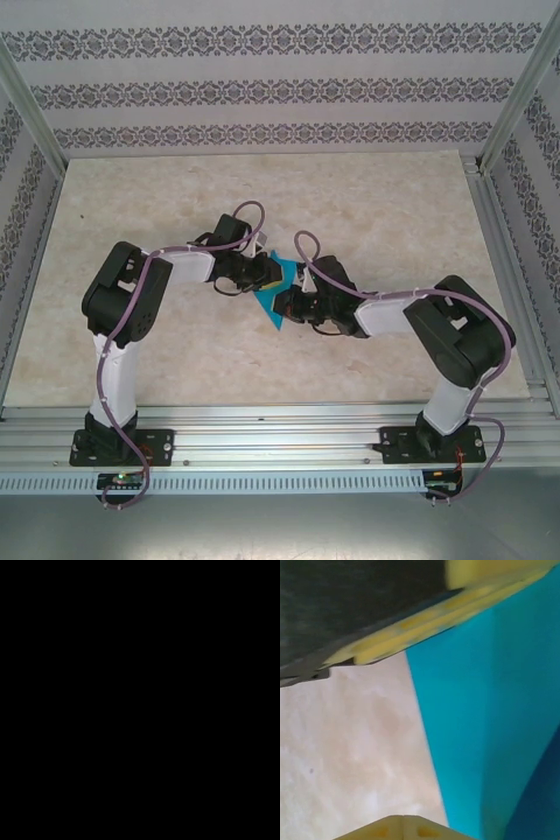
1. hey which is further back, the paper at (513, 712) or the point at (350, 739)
the point at (350, 739)
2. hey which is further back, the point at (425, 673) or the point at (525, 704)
the point at (425, 673)
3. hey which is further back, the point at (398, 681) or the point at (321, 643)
the point at (398, 681)
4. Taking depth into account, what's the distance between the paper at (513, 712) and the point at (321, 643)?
6.6 centimeters
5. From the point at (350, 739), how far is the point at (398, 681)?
5.0 centimeters
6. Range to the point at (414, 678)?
13.7 centimeters
